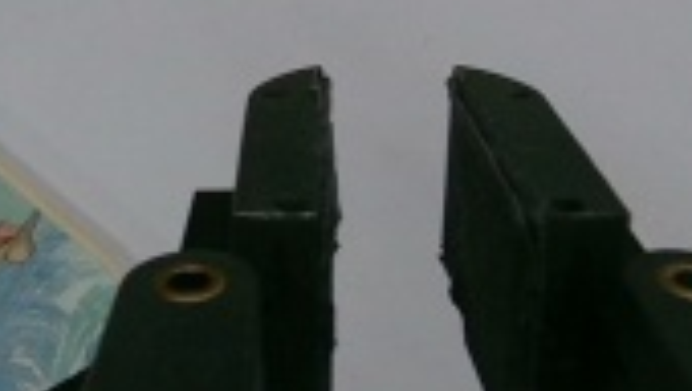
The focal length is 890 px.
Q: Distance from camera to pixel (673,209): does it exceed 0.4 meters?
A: Nope
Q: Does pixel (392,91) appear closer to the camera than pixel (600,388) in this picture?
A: Nope
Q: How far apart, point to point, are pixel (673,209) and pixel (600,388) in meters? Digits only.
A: 0.198
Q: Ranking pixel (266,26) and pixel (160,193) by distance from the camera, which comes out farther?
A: pixel (266,26)
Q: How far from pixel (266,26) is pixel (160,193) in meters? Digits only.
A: 0.069
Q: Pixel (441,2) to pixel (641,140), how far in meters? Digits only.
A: 0.077
